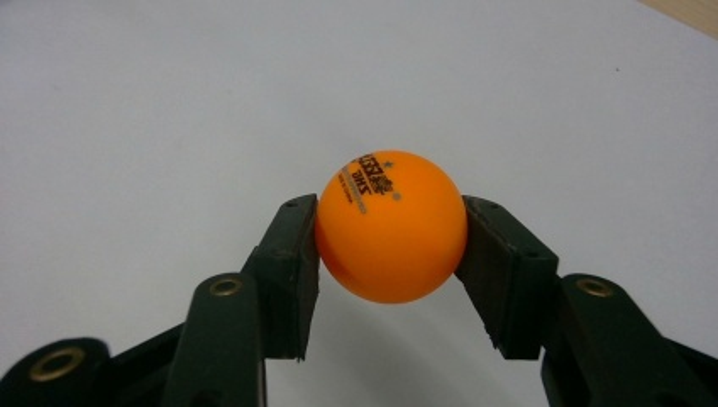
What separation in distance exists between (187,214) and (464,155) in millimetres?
142

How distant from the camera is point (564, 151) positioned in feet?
0.65

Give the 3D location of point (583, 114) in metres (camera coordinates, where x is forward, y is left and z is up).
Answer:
(0.210, -0.129, 0.050)

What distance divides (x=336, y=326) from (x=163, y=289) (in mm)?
76

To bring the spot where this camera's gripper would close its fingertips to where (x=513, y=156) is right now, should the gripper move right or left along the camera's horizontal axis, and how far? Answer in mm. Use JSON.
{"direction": "right", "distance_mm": 74}

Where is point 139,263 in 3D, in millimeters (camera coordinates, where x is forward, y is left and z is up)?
(162, 97, -27)

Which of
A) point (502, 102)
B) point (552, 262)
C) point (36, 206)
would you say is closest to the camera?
point (552, 262)

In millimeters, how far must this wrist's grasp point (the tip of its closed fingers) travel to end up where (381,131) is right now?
96

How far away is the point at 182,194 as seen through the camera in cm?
17.7

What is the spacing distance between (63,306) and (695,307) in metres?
0.28

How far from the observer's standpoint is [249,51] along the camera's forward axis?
21.5 cm

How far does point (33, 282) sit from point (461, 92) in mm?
228

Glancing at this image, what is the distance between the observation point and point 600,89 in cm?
21.8

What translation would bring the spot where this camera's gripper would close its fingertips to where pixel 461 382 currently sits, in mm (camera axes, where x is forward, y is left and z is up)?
(38, -34, -67)

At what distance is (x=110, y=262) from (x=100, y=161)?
0.175 feet

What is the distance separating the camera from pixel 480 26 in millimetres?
234

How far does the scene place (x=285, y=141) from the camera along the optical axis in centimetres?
19.2

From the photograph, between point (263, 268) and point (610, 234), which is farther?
point (610, 234)

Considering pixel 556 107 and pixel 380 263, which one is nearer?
pixel 380 263

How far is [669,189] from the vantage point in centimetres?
19.4

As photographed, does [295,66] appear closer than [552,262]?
No

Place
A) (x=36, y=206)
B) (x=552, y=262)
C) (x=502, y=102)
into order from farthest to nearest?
1. (x=502, y=102)
2. (x=36, y=206)
3. (x=552, y=262)

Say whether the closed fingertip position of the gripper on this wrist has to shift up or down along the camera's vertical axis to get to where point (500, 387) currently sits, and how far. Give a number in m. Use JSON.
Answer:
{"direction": "down", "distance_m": 0.070}

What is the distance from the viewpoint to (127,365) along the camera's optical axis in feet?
0.18

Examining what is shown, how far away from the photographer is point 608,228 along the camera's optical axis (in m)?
0.18

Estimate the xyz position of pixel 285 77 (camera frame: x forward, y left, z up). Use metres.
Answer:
(0.208, 0.041, 0.071)

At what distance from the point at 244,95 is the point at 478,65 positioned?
0.452 ft
